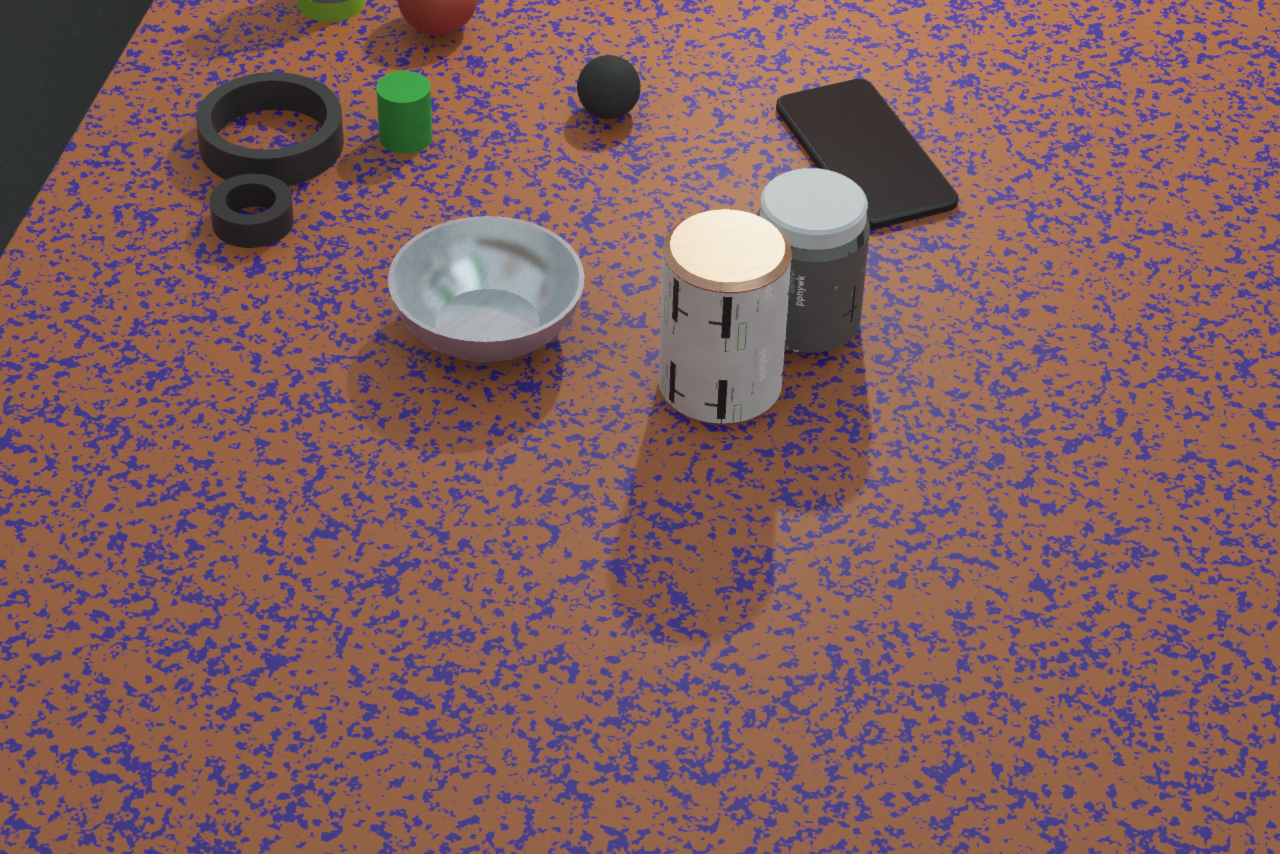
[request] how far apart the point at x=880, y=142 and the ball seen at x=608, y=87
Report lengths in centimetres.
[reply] 18 centimetres
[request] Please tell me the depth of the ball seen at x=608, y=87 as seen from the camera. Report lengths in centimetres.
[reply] 180 centimetres
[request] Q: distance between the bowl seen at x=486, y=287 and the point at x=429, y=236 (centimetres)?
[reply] 5 centimetres
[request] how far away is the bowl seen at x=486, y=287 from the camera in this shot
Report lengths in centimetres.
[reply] 169 centimetres
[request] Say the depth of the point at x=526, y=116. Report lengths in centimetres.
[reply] 183 centimetres
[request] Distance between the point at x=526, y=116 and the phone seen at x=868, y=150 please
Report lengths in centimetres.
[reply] 23 centimetres
